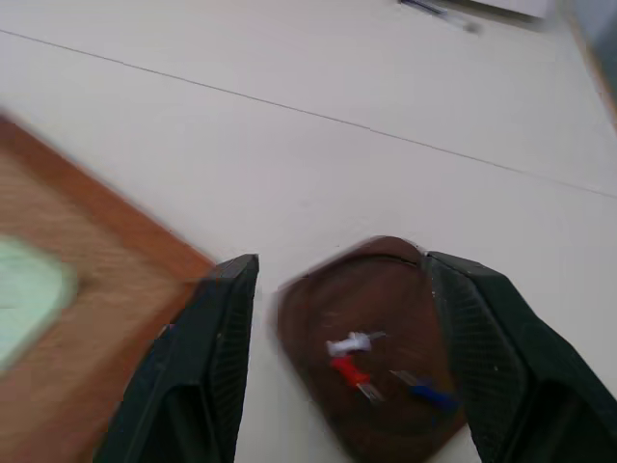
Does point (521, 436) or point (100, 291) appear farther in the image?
point (100, 291)

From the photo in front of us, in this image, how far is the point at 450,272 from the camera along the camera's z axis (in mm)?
85

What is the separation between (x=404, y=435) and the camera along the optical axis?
0.141m

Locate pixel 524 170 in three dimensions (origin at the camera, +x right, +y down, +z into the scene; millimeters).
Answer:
(162, -44, 274)

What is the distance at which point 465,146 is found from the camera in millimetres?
281

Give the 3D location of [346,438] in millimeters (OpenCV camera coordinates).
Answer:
(16, 77, 137)

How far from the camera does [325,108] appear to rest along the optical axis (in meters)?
0.282

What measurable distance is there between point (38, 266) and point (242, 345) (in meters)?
0.137

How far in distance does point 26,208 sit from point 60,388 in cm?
9.4

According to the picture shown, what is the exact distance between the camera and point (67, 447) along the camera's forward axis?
0.127 meters

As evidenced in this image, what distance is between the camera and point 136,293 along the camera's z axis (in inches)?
6.51

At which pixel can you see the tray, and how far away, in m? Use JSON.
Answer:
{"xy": [371, 387], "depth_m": 0.149}

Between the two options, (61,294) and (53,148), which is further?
(53,148)

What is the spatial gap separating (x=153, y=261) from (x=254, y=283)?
100mm

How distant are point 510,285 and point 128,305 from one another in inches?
5.80

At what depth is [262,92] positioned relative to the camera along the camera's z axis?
283 millimetres

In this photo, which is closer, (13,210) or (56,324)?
(56,324)

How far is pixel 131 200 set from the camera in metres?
0.201
